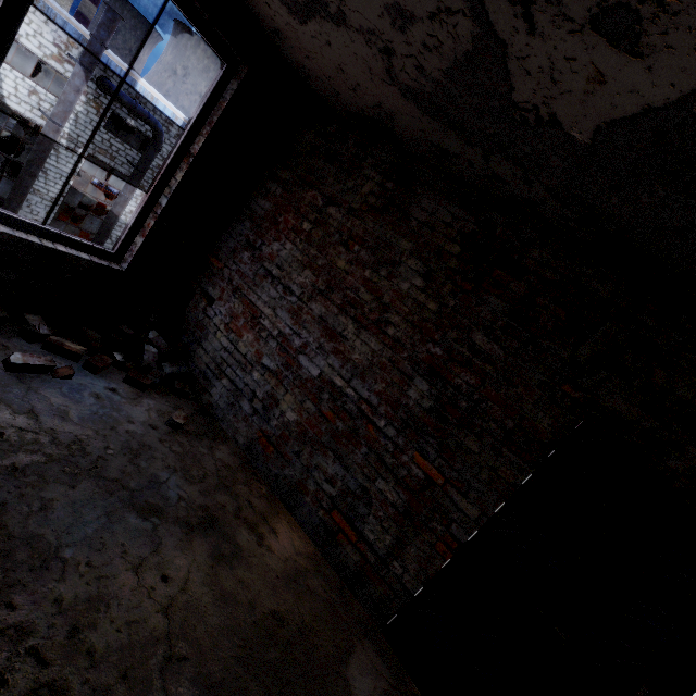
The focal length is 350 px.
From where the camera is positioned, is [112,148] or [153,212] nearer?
[153,212]

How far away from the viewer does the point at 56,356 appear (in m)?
2.92

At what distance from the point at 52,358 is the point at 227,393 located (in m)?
1.44

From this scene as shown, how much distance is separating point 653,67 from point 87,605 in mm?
3239

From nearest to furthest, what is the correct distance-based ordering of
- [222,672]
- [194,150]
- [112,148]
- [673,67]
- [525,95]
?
[673,67], [525,95], [222,672], [194,150], [112,148]

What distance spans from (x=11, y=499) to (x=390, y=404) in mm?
2416

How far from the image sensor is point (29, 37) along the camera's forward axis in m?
14.6

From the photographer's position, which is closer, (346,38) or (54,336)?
(346,38)

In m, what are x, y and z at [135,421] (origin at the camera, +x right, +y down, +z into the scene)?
(-1.76, 0.61, 2.88)

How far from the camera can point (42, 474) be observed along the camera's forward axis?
206cm

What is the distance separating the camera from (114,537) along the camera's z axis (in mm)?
2023

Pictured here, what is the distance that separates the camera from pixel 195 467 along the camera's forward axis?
2.89 m

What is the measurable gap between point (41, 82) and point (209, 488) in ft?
133

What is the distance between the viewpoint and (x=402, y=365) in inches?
114

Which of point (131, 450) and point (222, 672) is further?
point (131, 450)

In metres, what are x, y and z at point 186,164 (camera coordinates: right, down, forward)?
(-1.51, -1.72, 3.26)

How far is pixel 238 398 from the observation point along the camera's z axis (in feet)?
11.7

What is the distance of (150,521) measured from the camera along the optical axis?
2246 millimetres

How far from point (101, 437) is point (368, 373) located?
2.07 metres

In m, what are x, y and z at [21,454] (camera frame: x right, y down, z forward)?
(-1.95, 0.63, 2.07)

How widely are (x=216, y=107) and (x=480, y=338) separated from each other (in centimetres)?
312

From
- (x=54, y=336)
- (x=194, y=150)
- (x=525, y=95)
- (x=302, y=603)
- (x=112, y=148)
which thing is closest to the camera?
(x=525, y=95)

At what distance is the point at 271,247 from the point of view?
363 cm
